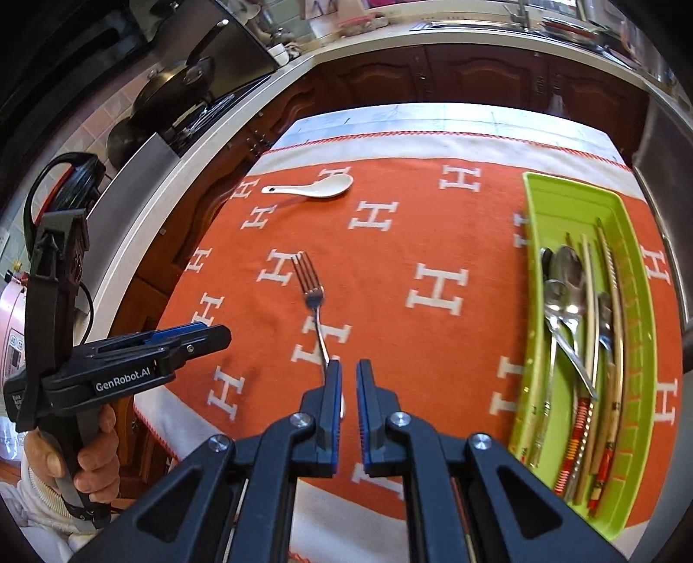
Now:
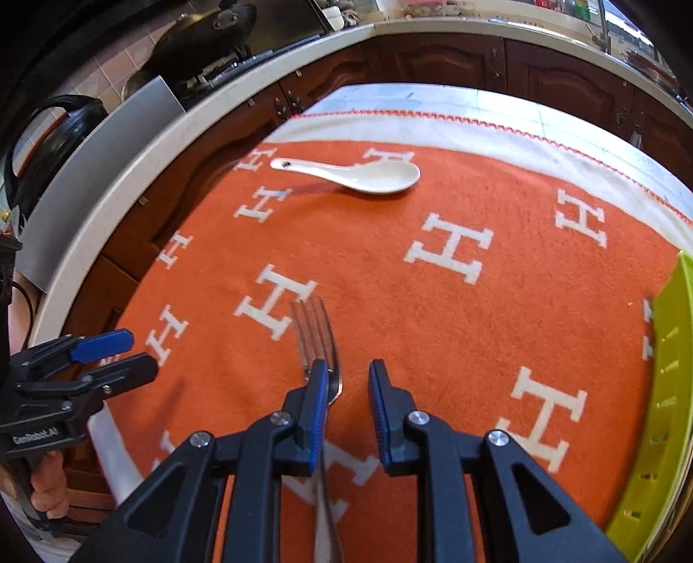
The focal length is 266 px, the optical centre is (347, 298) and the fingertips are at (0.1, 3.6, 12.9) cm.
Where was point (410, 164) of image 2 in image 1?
[347, 175]
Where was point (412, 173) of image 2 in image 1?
[349, 180]
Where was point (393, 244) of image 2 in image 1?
[341, 222]
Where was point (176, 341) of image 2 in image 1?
[217, 310]
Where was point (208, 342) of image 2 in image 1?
[241, 302]
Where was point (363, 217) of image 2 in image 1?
[323, 212]
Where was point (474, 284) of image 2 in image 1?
[387, 231]
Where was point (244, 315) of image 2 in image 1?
[263, 279]
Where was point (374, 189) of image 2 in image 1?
[327, 195]
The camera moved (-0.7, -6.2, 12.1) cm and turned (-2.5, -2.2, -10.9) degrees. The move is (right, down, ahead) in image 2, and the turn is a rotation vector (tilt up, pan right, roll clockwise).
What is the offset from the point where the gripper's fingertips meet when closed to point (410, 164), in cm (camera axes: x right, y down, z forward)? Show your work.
In image 1: (347, 175)
Lens distortion: too large to triangulate
Estimated depth ≈ 18.4 cm
Right of the camera ≈ 4.9 cm
Down from the camera ≈ -10.4 cm
Offset = (right, down, depth) − fingertips = (4.9, -10.4, 18.4) − (0.1, 3.6, 12.9) = (4.8, -14.0, 5.5) cm
Between the fingers? no
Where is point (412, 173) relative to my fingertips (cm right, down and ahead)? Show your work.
In image 1: (349, 180)
Lens distortion: too large to triangulate
Estimated depth ≈ 18.0 cm
Right of the camera ≈ 4.9 cm
Down from the camera ≈ -9.4 cm
Offset = (right, down, depth) − fingertips = (4.9, -9.4, 18.0) − (0.1, 3.6, 12.9) = (4.8, -13.0, 5.1) cm
Between the fingers? no
